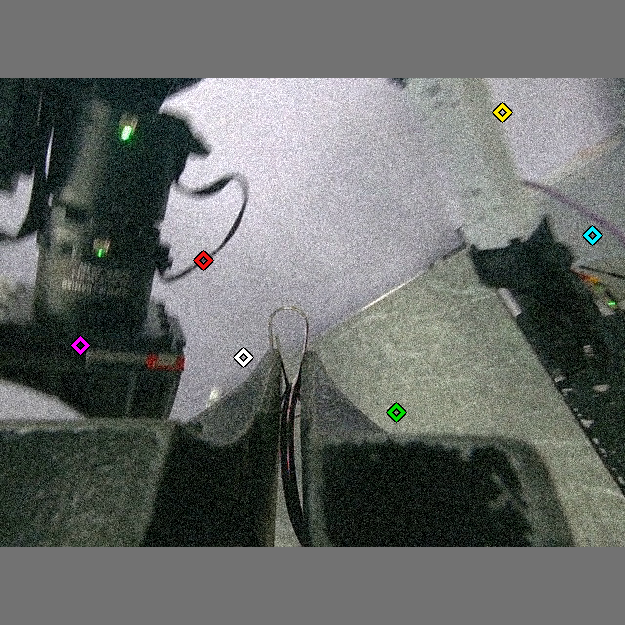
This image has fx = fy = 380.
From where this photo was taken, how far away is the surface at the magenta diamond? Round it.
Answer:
19 centimetres
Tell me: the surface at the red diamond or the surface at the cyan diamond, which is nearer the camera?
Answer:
The surface at the cyan diamond
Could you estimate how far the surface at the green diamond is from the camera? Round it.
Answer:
56 centimetres
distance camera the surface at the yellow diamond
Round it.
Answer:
61 centimetres
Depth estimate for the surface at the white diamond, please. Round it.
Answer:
96 centimetres
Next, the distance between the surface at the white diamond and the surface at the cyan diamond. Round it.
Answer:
74 centimetres
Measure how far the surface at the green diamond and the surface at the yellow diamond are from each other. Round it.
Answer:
50 centimetres
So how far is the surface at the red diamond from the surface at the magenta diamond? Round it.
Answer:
62 centimetres
